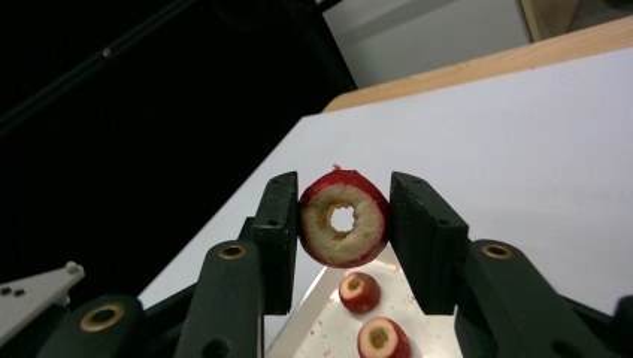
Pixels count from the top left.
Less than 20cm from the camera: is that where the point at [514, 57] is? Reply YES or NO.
NO
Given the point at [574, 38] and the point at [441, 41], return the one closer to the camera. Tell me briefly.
The point at [574, 38] is closer to the camera.
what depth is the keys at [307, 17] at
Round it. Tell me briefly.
No keys in view, so I can't say.
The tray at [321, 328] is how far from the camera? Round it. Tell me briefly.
Looks like 24cm.
